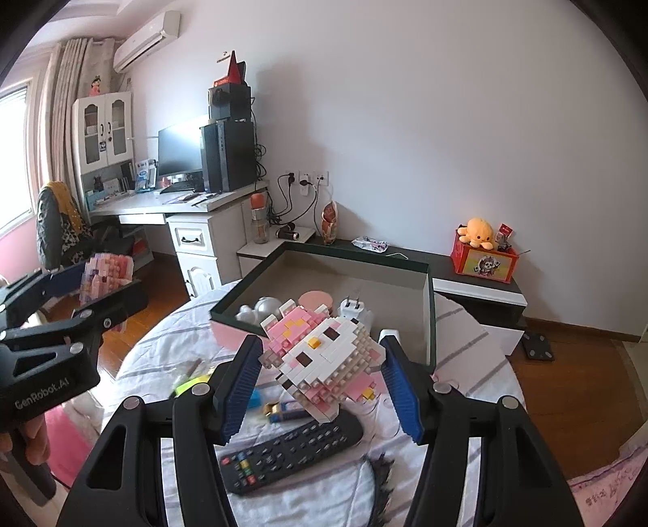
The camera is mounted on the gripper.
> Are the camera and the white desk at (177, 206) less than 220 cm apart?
yes
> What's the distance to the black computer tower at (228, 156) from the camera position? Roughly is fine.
104 cm
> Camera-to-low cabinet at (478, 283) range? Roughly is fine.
100 cm
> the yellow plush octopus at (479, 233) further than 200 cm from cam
no
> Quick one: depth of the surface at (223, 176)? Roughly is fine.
108 cm
